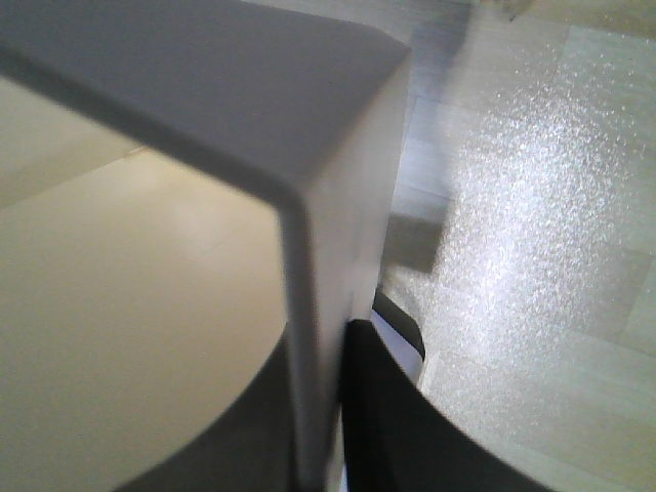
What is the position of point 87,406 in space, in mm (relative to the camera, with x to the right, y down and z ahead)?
(-104, 76, 218)

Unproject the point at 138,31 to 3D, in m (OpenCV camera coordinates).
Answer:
(-0.031, -0.032, 0.084)

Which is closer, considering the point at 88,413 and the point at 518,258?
the point at 88,413

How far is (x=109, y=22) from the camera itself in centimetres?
8.2

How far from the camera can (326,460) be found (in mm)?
115

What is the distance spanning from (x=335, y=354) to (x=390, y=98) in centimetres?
5.6

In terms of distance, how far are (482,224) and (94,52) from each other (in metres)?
0.679

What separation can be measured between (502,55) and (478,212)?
0.678 feet

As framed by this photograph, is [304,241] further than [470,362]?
No

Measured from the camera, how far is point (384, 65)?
117mm

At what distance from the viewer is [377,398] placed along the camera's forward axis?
84 mm

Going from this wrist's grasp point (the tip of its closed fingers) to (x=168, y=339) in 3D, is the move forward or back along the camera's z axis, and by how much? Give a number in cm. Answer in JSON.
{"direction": "forward", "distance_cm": 15.1}

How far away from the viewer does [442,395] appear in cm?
76.1

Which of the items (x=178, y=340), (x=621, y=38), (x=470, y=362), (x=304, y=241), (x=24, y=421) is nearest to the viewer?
(x=304, y=241)

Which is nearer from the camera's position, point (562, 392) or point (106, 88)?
point (106, 88)

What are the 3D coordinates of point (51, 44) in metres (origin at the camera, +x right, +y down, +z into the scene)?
(-0.037, -0.024, 0.067)

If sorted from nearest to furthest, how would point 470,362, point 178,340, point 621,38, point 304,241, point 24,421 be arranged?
point 304,241, point 24,421, point 178,340, point 621,38, point 470,362

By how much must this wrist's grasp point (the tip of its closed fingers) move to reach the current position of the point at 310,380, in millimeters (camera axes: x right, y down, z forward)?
(-4, -3, -32)

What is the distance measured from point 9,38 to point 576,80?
2.272ft

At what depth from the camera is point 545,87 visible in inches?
25.75

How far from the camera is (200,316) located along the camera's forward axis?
29.5 centimetres

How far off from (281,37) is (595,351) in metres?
0.708

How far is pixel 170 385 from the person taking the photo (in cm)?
24.1

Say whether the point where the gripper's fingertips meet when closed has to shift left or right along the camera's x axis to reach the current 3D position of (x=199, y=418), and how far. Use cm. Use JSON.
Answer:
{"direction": "left", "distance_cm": 5.7}

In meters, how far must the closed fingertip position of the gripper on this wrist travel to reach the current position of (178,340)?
0.174

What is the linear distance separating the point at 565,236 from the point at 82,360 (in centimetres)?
61.0

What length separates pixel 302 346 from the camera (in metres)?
0.097
